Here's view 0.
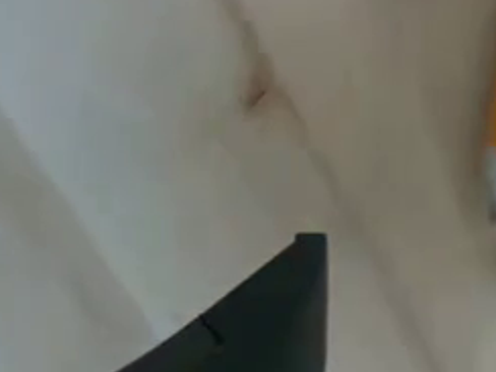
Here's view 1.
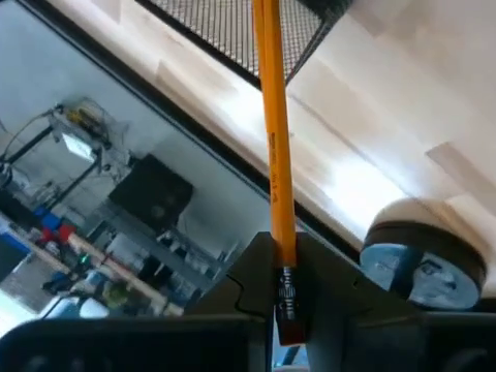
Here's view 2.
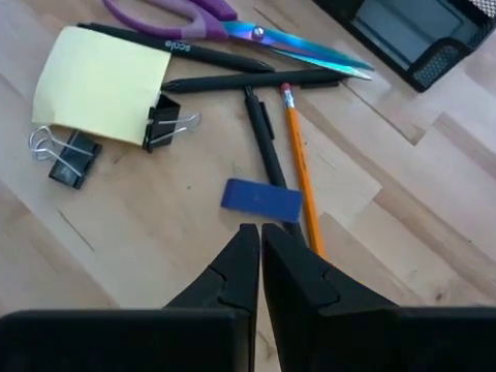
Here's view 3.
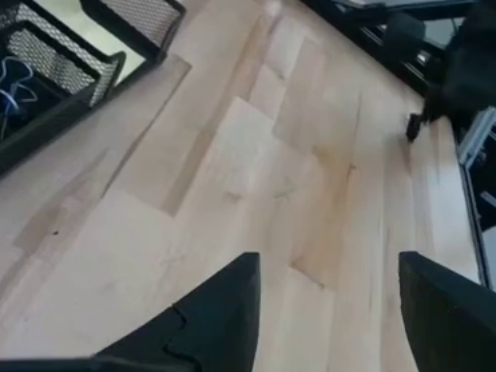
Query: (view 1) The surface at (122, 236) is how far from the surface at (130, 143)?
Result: ~82.9 cm
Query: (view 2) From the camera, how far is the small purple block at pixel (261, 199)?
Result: ~21.6 cm
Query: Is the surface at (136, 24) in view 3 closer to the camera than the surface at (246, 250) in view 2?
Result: nope
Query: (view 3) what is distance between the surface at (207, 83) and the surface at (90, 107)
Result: ~12.1 cm
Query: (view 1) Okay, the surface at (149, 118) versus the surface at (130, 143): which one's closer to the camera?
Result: the surface at (149, 118)
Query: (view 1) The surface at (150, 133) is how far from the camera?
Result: ~247.0 cm
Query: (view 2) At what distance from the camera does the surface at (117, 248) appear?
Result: ~20.5 cm
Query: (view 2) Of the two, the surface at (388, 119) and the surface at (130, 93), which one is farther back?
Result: the surface at (388, 119)
